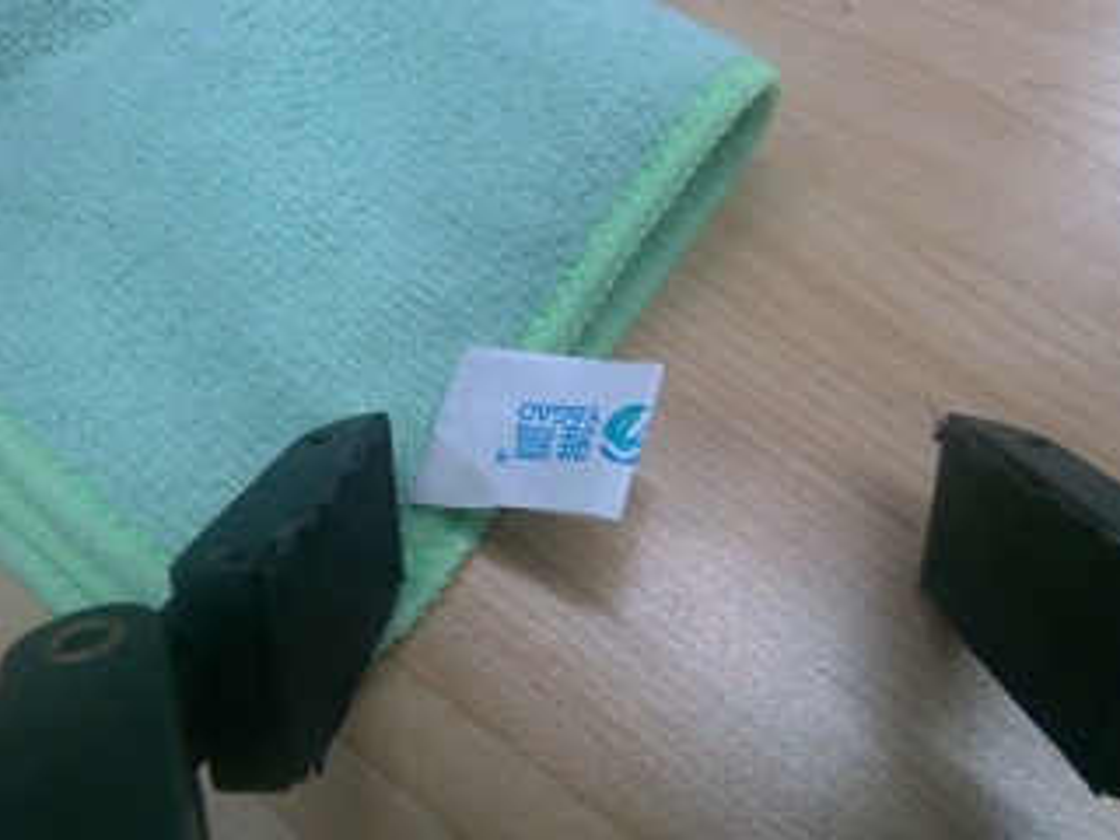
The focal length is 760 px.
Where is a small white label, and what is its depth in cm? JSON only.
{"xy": [544, 414], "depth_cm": 9.4}
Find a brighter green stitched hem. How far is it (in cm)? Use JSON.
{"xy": [85, 561], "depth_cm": 9.3}
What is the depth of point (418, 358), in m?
0.098
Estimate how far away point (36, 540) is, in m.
0.107
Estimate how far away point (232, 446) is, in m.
0.096
